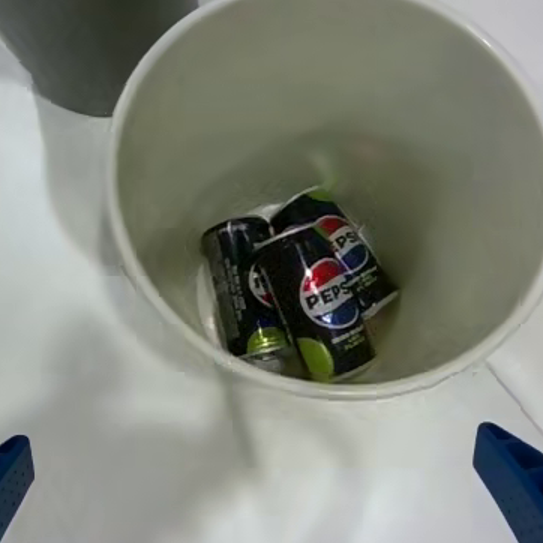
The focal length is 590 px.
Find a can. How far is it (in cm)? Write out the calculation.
Pixel: (317, 300)
Edge pixels: (286, 233), (349, 374)
Size in the image = sqrt((349 - 286)^2 + (374 - 233)^2) = 154 px
Physical size ≈ 10.2 cm
Distance = focal length * physical size / size in the image = 590 * 10.2 / 154 = 39.1 cm
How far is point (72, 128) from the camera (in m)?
0.52
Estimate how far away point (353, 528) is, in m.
0.43
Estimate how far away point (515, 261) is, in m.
0.29
